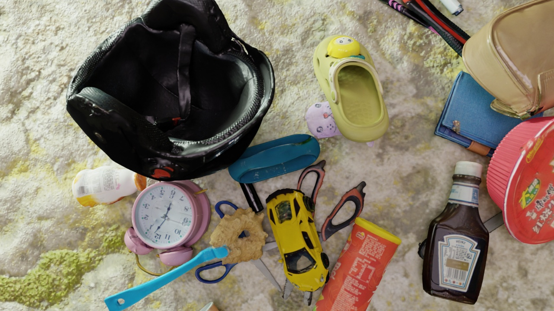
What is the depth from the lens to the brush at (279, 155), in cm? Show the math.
Edges: (228, 172), (319, 145)
Actual size parallel to the image plane ≈ 14.1 cm
Size in pixels = √((319 - 228)² + (172 - 145)²) = 95 px
Focal length ≈ 400 px
Distance from the camera = focal length · actual size / size in pixels = 400 · 14.1 / 95 = 59.4 cm
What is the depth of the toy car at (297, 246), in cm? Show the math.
Edges: (283, 189), (313, 291)
Actual size parallel to the image plane ≈ 15.9 cm
Size in pixels = √((313 - 283)² + (291 - 189)²) = 106 px
Distance from the camera = focal length · actual size / size in pixels = 400 · 15.9 / 106 = 60.0 cm
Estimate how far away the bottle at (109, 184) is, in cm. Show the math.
Edges: (72, 190), (146, 179)
Actual size parallel to the image plane ≈ 12.1 cm
Size in pixels = √((146 - 72)² + (190 - 179)²) = 75 px
Distance from the camera = focal length · actual size / size in pixels = 400 · 12.1 / 75 = 64.5 cm
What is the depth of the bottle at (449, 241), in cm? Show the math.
Edges: (467, 160), (445, 298)
Actual size parallel to the image plane ≈ 20.0 cm
Size in pixels = √((467 - 445)² + (298 - 160)²) = 140 px
Distance from the camera = focal length · actual size / size in pixels = 400 · 20.0 / 140 = 57.1 cm
